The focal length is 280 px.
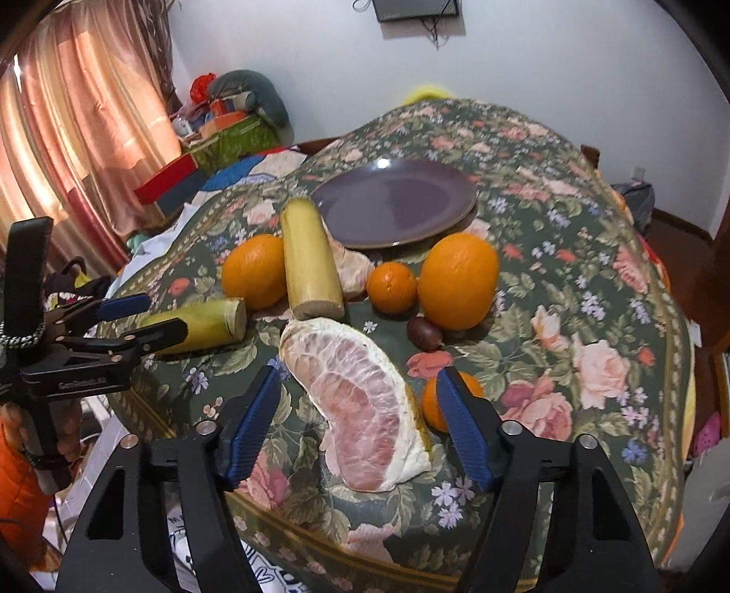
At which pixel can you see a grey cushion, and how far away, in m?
(253, 89), 1.240 m

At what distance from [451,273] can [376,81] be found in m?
1.55

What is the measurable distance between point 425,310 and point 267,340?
0.12 metres

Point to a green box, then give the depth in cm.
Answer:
(233,142), 131.2 cm

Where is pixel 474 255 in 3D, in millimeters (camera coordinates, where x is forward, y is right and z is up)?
(154, 69, 27)

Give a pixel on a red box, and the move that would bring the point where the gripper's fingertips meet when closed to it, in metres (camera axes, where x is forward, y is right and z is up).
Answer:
(167, 180), offset (0.757, -0.779, 0.535)

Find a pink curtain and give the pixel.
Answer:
(87, 119)

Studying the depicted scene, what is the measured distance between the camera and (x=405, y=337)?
0.615 feet

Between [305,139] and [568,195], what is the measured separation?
173.2 cm

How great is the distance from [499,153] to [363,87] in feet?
4.12

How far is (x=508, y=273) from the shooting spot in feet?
0.67

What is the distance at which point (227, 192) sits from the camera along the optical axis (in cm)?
49.1

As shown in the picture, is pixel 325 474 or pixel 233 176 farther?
pixel 233 176

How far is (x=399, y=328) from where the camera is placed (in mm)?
193

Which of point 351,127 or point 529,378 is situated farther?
point 351,127

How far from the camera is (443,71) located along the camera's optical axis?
3.286ft

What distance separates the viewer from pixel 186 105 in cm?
136.4

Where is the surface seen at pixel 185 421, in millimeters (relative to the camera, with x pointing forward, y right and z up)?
(165, -126, -87)

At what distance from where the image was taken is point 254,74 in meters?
1.19

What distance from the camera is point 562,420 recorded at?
130 millimetres

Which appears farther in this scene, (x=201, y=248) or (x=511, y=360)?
(x=201, y=248)
